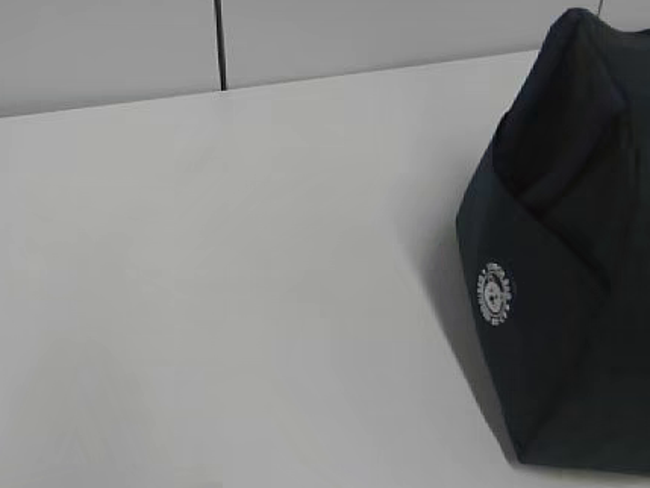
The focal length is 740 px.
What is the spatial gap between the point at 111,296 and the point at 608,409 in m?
0.28

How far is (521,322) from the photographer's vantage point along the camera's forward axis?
36.4 cm

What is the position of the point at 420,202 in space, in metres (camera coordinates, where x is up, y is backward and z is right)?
(0.029, -0.521, 0.066)

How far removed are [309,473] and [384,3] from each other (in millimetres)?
418

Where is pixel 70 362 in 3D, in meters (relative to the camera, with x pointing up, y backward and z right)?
(-0.068, -0.419, -0.145)

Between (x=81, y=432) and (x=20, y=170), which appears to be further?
(x=20, y=170)

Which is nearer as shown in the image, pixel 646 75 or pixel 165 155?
pixel 646 75

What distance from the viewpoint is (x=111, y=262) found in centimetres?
47.4

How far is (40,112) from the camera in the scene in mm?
614

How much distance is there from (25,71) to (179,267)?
24.5cm

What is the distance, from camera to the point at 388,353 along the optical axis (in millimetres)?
428

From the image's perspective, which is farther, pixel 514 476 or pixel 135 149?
pixel 135 149

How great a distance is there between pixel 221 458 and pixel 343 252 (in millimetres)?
161

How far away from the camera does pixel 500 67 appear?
639 mm

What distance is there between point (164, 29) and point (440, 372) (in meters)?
0.36

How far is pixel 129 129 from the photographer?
0.58m

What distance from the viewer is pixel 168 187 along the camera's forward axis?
52.9cm

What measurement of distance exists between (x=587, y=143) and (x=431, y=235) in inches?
7.13

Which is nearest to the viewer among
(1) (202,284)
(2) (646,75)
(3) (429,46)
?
(2) (646,75)

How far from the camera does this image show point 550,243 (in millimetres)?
343

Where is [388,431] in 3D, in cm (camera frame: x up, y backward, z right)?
(-9.7, -39.3, 3.3)

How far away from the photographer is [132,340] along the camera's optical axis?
0.43 metres

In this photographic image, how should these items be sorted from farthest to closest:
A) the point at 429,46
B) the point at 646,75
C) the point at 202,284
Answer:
the point at 429,46, the point at 202,284, the point at 646,75
